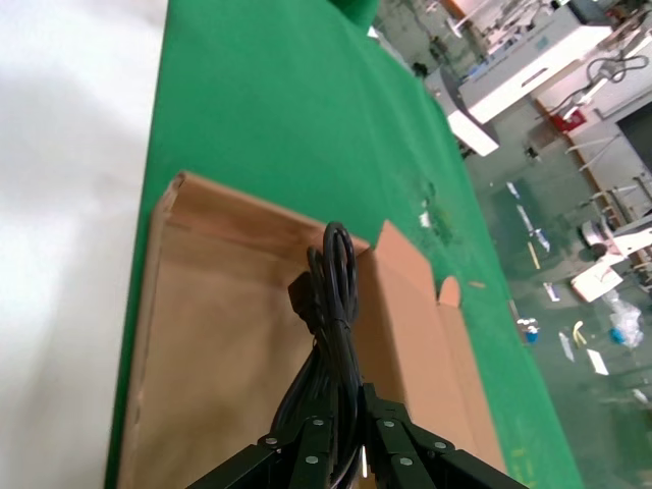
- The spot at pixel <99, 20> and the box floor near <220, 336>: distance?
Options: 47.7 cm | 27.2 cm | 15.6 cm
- 27.2 cm
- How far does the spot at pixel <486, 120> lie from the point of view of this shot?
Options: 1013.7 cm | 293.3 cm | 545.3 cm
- 293.3 cm
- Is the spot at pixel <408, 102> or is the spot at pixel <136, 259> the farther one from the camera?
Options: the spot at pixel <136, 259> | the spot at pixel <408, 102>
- the spot at pixel <408, 102>
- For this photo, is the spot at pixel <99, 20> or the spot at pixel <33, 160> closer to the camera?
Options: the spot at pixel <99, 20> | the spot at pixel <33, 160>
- the spot at pixel <33, 160>
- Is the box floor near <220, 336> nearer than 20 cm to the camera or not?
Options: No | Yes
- No
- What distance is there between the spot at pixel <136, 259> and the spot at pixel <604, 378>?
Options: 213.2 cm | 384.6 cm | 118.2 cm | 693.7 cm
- 384.6 cm
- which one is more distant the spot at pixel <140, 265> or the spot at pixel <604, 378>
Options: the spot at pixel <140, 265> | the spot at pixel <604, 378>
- the spot at pixel <604, 378>
